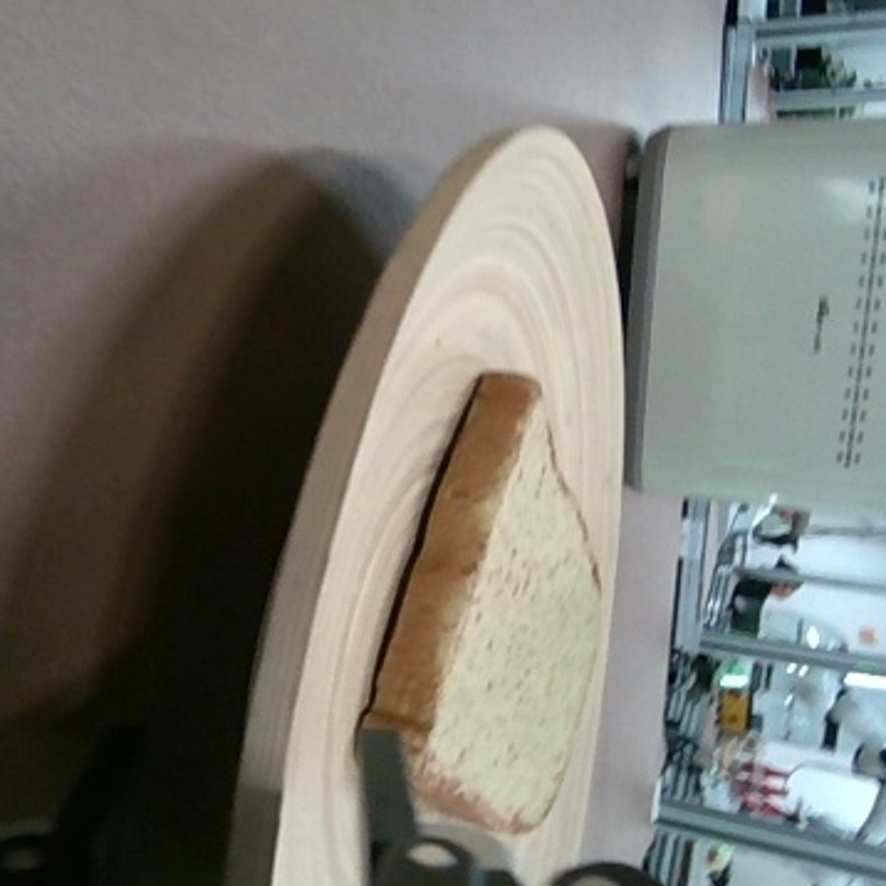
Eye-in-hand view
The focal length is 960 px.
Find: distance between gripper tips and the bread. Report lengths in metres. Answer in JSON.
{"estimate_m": 0.114}

